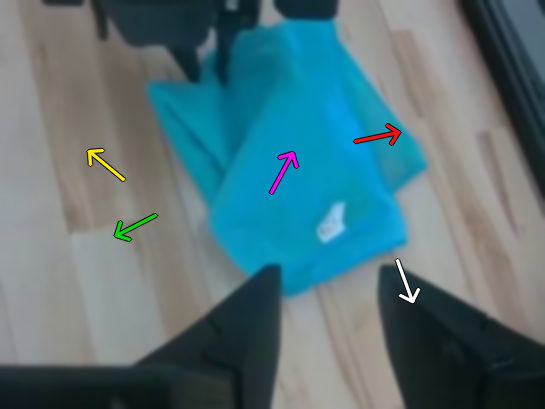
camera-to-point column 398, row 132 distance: 366 millimetres
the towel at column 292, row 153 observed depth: 321 millimetres
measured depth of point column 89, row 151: 305 millimetres
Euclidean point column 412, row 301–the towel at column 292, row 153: 246 millimetres
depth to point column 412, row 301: 82 millimetres
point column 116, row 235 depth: 295 millimetres
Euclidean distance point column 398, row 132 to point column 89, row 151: 250 millimetres
